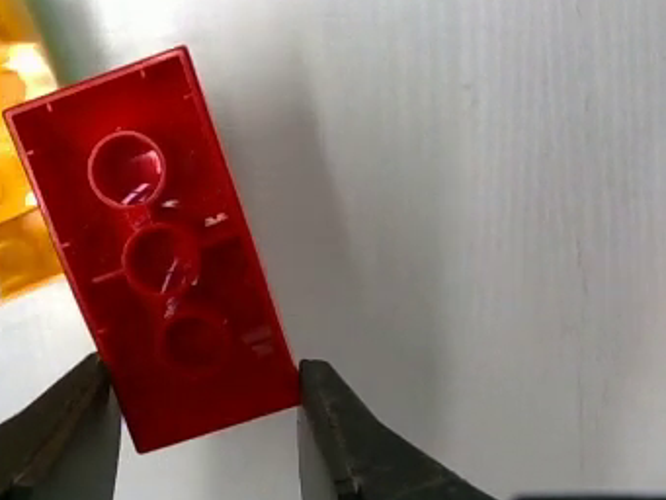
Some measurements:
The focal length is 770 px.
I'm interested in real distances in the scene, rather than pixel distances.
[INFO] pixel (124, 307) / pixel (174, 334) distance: 1.0 cm
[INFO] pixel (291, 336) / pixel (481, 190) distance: 5.7 cm
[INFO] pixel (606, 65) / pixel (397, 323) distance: 7.6 cm
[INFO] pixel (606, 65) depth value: 18.4 cm
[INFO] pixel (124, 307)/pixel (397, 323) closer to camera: pixel (124, 307)
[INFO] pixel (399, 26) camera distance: 17.9 cm
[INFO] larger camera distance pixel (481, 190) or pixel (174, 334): pixel (481, 190)
